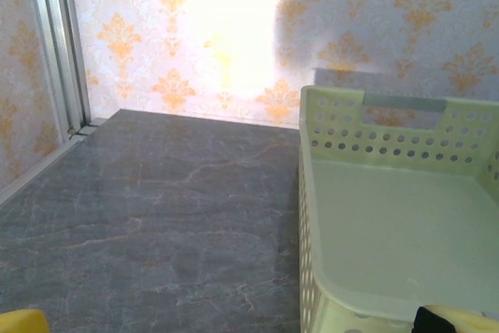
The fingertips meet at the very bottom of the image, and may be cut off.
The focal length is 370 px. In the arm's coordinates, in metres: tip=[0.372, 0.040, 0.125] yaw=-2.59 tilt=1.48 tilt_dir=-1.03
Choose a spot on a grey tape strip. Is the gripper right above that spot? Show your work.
Grey tape strip: pixel (428, 105)
Where the gripper would land: below the image
Offset right in the image ≈ 0.202 m
Offset up in the image ≈ 0.297 m
Image right, in the arm's axes = (cos(yaw), sin(yaw)) = (cos(-2.59), sin(-2.59)) = (-0.852, -0.524)
Image up, in the arm's axes = (-sin(yaw), cos(yaw)) = (0.524, -0.852)
Move = offset right × image right + offset up × image up = 0.202 × (-0.852, -0.524) + 0.297 × (0.524, -0.852) = (-0.016, -0.359) m
New position = tip + move = (0.372, 0.040) + (-0.016, -0.359) = (0.356, -0.319) m
Distance to move = √((-0.016)² + (-0.359)²) = 0.359 m
Lined up (within 0.02 m)? 0.359 ≥ 0.02, so no
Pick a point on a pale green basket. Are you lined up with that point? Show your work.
Pale green basket: pixel (415, 213)
Where the gripper would land: below the image
Offset right in the image ≈ 0.175 m
Offset up in the image ≈ 0.213 m
Image right, in the arm's axes = (cos(yaw), sin(yaw)) = (cos(-2.59), sin(-2.59)) = (-0.852, -0.524)
Image up, in the arm's axes = (-sin(yaw), cos(yaw)) = (0.524, -0.852)
Move = offset right × image right + offset up × image up = 0.175 × (-0.852, -0.524) + 0.213 × (0.524, -0.852) = (-0.037, -0.273) m
New position = tip + move = (0.372, 0.040) + (-0.037, -0.273) = (0.335, -0.233) m
Distance to move = √((-0.037)² + (-0.273)²) = 0.275 m
Lined up (within 0.02 m)? 0.275 ≥ 0.02, so no
